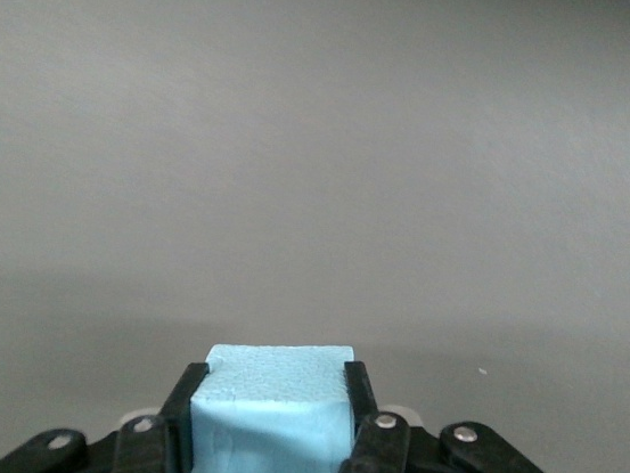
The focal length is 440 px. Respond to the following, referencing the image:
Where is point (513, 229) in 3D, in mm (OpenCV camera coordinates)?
(160, -5, 359)

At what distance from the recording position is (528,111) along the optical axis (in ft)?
1.15

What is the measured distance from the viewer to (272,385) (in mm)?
137

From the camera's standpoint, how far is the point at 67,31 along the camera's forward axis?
13.98 inches

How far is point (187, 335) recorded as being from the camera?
37.0 cm

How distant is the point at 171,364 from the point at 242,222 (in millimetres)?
135

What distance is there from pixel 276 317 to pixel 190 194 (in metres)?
0.12

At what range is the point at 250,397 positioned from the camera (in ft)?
0.43

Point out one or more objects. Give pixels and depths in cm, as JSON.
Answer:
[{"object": "blue block", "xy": [268, 414], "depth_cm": 12.7}]

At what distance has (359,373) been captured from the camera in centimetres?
14.9

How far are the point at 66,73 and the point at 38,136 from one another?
5.7 cm

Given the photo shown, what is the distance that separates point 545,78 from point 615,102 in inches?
2.30

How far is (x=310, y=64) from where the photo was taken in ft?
1.16

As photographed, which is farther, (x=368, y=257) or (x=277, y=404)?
(x=368, y=257)

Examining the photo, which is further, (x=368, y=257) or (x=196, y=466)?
(x=368, y=257)

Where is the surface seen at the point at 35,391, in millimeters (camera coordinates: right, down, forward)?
(-243, 135, 376)

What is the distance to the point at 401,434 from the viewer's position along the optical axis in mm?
111
